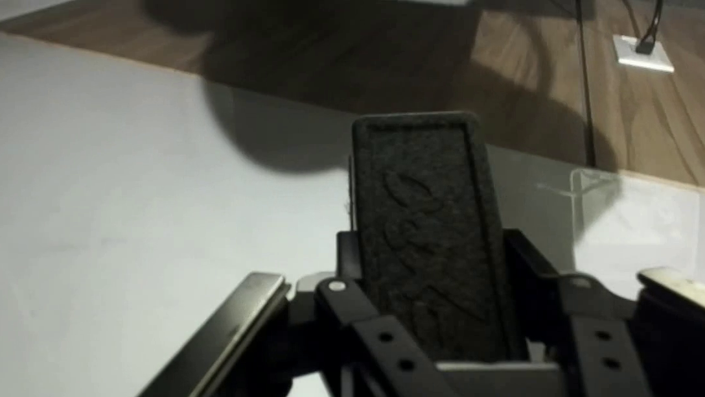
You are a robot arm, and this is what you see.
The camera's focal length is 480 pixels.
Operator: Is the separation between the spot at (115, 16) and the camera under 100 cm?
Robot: yep
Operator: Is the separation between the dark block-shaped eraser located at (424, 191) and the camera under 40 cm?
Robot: yep
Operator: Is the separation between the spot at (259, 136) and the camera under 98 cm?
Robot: yep
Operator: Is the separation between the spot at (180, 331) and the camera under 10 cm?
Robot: nope
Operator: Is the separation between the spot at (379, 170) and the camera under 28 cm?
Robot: yep
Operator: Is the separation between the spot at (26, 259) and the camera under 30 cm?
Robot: nope
